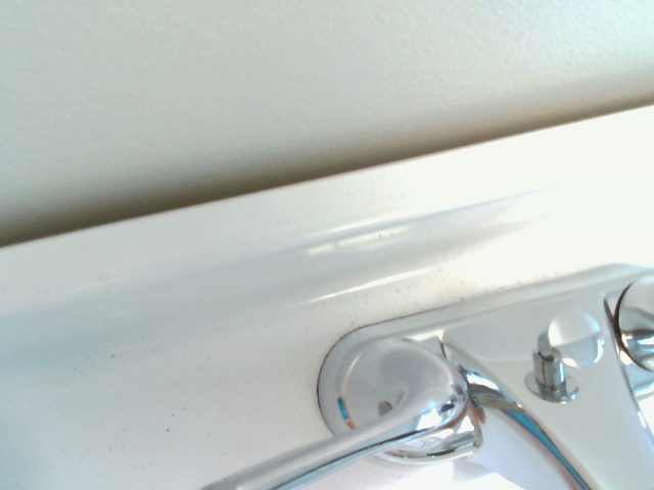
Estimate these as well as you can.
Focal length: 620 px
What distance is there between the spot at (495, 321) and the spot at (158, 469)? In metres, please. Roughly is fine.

Approx. 0.13 metres

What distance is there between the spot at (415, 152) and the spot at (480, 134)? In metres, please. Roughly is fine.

Approx. 0.03 metres

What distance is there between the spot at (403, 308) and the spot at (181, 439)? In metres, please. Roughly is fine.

Approx. 0.09 metres

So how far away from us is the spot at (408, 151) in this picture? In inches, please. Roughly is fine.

Approx. 10 inches

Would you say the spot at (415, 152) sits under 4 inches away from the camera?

No

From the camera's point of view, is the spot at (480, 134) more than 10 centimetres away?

Yes

